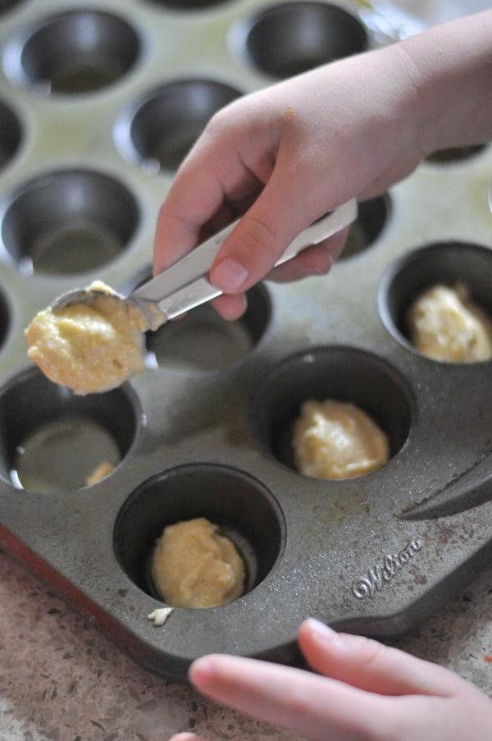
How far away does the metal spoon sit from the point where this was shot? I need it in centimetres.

35.3 cm

